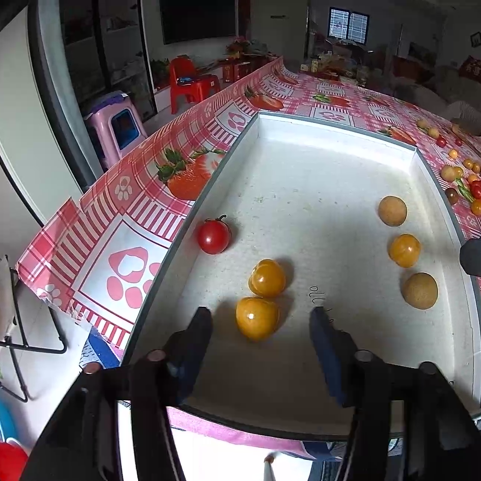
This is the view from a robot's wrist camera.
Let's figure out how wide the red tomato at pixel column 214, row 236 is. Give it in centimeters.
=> Roughly 2.3 centimeters.
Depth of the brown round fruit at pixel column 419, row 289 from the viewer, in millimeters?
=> 122 millimeters or so.
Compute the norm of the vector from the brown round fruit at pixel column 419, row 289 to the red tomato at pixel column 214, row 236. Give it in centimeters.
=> I'd say 14.1 centimeters.
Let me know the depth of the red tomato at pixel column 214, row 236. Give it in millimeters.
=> It's roughly 146 millimeters from the lens.
